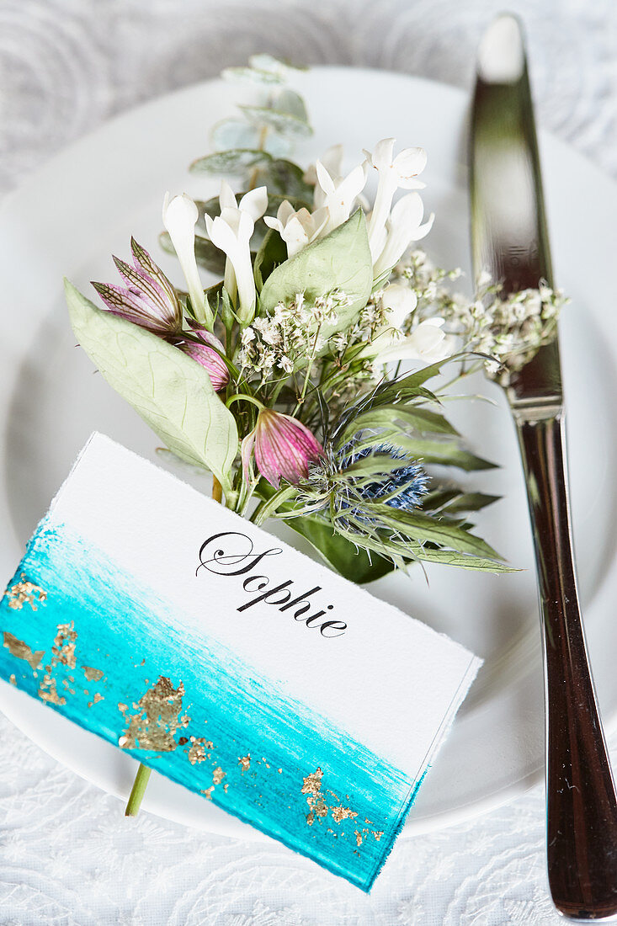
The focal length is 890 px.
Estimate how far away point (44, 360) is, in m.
0.267
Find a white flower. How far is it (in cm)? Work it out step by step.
Location: (238, 243)
Edges: (223, 181), (240, 320)
Span in the image = sqrt((240 - 223)^2 + (320 - 181)^2) = 140 px
Real span: about 3.1 cm
Distance = focal length * real span / span in the image = 890 * 3.1 / 140 = 19.7 cm
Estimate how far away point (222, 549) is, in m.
0.208
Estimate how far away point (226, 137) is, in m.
0.270
